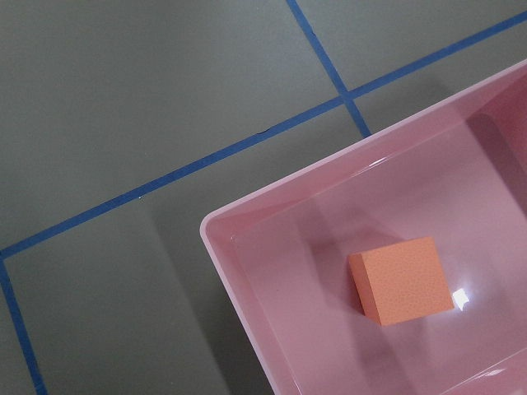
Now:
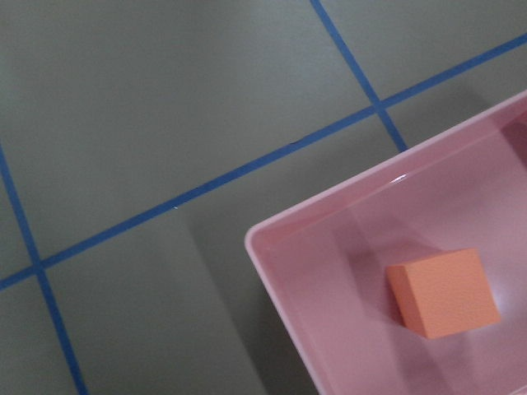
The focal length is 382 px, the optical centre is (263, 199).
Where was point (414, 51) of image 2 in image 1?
[382, 42]
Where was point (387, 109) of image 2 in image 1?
[354, 100]
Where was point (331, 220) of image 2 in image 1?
[295, 209]
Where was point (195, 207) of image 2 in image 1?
[160, 195]
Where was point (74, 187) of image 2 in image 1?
[38, 173]
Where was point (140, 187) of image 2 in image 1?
[104, 174]
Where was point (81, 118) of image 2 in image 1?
[46, 104]
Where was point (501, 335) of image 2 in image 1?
[459, 324]
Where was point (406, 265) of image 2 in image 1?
[363, 253]
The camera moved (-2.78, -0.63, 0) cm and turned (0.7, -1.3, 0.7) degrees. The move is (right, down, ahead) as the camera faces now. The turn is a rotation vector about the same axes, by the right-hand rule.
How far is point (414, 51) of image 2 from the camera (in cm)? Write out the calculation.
Same point in image 1: (382, 42)
Lens distortion: small
Corrected for the turn = (382, 42) rotated by (-0.7, 1.3, -0.7) degrees = (389, 45)
Disparity in x = 389 − 414 = -25 px
Pixels from centre = 389 − 263 = 126 px
Depth = (focal length × move right − pixels from centre × move ahead) / disparity = (382 × (-2.78) − 126 × 0) / (-25) = (-1061.96 − 0) / (-25) = -1061.96 / (-25) = 42.5 cm
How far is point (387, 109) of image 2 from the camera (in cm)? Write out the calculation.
Same point in image 1: (354, 100)
Lens distortion: small
Corrected for the turn = (354, 100) rotated by (-0.7, 1.3, -0.7) degrees = (362, 103)
Disparity in x = 362 − 387 = -25 px
Pixels from centre = 362 − 263 = 99 px
Depth = (focal length × move right − pixels from centre × move ahead) / disparity = (382 × (-2.78) − 99 × 0) / (-25) = (-1061.96 − 0) / (-25) = -1061.96 / (-25) = 42.5 cm
